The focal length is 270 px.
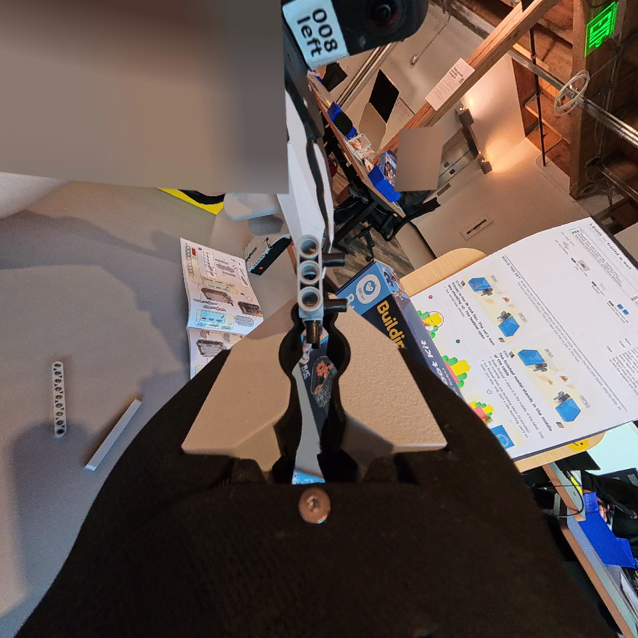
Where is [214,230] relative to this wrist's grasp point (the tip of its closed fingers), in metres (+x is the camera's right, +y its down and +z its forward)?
(-0.209, -0.165, 0.386)

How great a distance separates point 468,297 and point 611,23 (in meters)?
4.385

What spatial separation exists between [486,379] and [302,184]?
1.377 feet

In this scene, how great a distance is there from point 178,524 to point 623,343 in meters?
0.556

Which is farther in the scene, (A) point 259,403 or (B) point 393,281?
(B) point 393,281

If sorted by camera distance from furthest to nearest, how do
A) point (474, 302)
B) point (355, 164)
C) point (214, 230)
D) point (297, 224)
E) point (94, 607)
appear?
point (355, 164) > point (214, 230) > point (474, 302) > point (297, 224) > point (94, 607)

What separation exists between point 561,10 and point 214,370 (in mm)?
5755

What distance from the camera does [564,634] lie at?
0.037 meters

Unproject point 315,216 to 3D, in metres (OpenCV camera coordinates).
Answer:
(-0.002, -0.054, 0.141)

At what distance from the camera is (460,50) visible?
4.820m

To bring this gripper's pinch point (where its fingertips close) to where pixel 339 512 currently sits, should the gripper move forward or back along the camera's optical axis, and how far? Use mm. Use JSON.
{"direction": "back", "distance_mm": 104}

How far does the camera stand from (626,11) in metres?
2.634

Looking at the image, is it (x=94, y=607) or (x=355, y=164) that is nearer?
(x=94, y=607)

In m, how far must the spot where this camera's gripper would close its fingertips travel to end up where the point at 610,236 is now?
0.600

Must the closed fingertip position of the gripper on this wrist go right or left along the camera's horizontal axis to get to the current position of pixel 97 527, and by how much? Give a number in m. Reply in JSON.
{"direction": "left", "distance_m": 0.040}

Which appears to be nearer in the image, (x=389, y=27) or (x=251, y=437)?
(x=251, y=437)

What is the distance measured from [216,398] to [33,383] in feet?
0.960

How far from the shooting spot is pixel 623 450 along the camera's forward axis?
3024 mm

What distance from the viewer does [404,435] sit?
67mm

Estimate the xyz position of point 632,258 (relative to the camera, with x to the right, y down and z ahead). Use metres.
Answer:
(0.523, -0.102, 0.447)

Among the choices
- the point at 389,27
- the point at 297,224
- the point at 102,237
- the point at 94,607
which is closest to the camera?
the point at 94,607

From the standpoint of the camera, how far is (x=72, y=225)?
13.69 inches

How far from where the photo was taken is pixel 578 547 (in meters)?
1.103

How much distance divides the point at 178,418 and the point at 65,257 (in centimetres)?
38.1

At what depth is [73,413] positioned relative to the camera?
0.255 meters

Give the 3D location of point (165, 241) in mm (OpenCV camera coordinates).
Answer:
(-252, -128, 440)

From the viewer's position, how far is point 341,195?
3.717m
